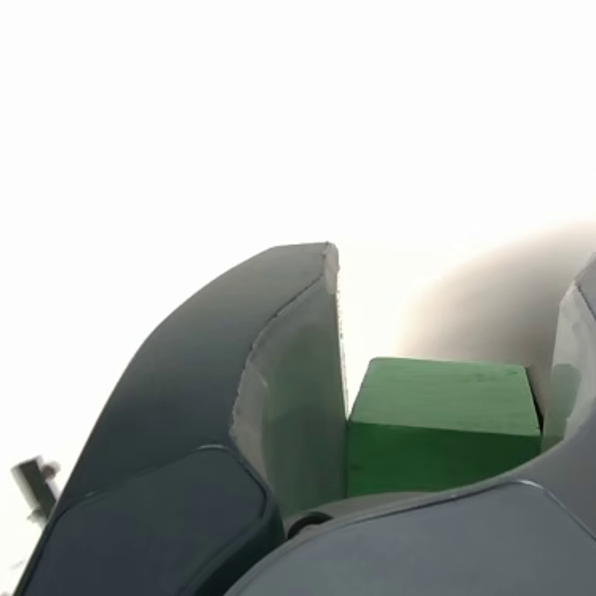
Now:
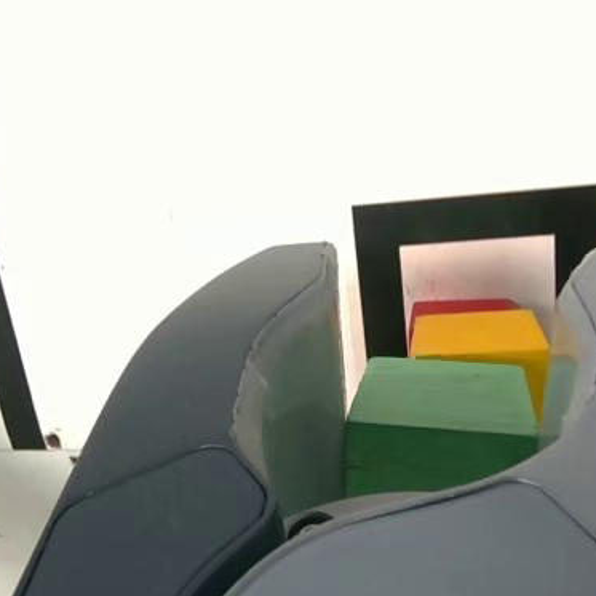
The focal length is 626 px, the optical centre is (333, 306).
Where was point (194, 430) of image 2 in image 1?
on the gripper
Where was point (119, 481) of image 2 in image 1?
on the gripper
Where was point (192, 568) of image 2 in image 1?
on the gripper
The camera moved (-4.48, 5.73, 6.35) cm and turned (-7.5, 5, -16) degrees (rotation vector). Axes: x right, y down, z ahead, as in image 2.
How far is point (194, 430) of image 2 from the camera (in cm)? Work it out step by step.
Same point in image 1: it moves with the camera, so can't triangulate
Depth ≈ 7.7 cm
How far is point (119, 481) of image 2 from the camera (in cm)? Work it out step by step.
Same point in image 1: it moves with the camera, so can't triangulate
Depth ≈ 7.2 cm
